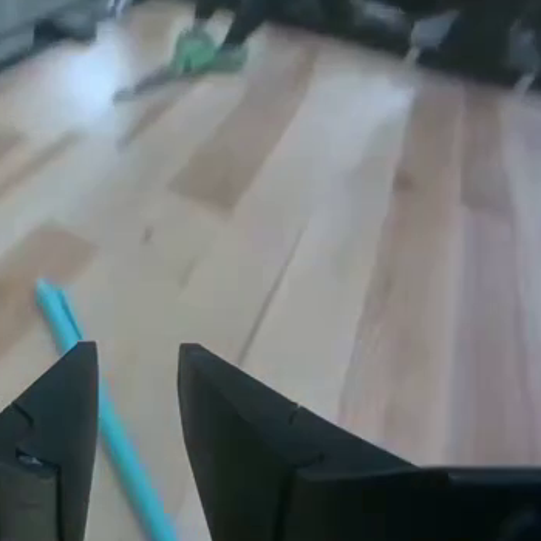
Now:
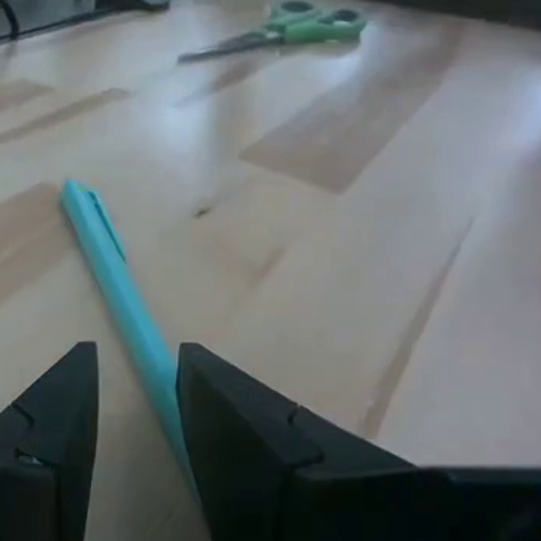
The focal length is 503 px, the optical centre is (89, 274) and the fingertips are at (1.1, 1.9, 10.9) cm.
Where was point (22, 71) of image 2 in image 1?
out of view
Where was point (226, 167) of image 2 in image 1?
[159, 196]
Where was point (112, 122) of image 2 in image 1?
[75, 164]
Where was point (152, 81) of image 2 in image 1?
[95, 121]
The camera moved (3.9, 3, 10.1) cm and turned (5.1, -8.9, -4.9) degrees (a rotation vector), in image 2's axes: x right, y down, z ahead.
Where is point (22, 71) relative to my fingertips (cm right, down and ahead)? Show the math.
In image 1: out of view, so can't triangulate
Depth by eye ≈ 28.8 cm
Right of the camera = (x - centre x) × depth / focal length = (22 - 89) × 28.8 / 503 = -3.8 cm
Down from the camera = (y - centre y) × depth / focal length = (71 - 274) × 28.8 / 503 = -11.6 cm
Offset = (right, down, depth) - fingertips = (-3.8, -11.6, 28.8) - (1.1, 1.9, 10.9) = (-4.9, -13.5, 17.9) cm
Would closing now pinch that exact spot? no
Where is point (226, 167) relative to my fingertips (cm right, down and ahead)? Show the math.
In image 1: (159, 196)
Lens distortion: small
With the camera's turn undone = (159, 196) rotated by (-5.1, 8.9, 4.9) degrees = (245, 249)
Disparity in y = 249 - 167 = 82 px
Pixels from centre = 249 - 274 = -25 px
Depth = (focal length × move down - pixels from centre × move ahead) / disparity = (503 × 3 - (-25) × 10.1) / 82 = (1509 - (-252.5)) / 82 = 1761.5 / 82 = 21.5 cm
Right of the camera = (x - centre x) × depth / focal length = (226 - 89) × 21.5 / 503 = 5.9 cm
Down from the camera = (y - centre y) × depth / focal length = (167 - 274) × 21.5 / 503 = -4.6 cm
Offset = (right, down, depth) - fingertips = (5.9, -4.6, 21.5) - (1.1, 1.9, 10.9) = (4.8, -6.5, 10.6) cm
Would closing now pinch that exact spot? no
